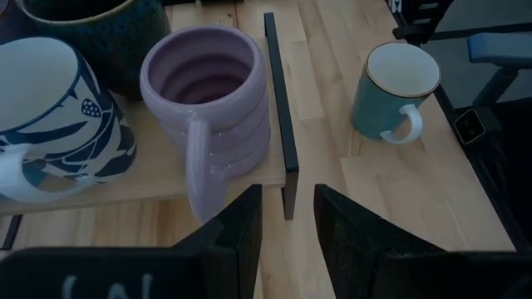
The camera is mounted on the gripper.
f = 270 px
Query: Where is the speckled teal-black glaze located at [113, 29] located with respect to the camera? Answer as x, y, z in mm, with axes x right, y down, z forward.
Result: (-120, -96, 208)
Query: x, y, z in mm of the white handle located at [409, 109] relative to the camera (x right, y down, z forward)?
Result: (180, -55, 340)
